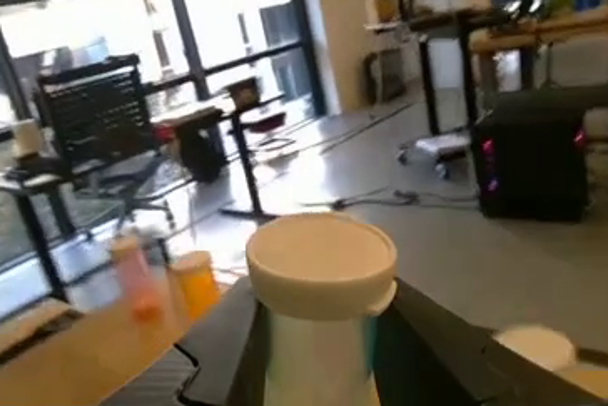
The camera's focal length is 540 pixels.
The width across the white cap seen at (319, 254) works out to 0.9 inches.
The estimated depth of the white cap seen at (319, 254) from the camera is 3.5 inches.
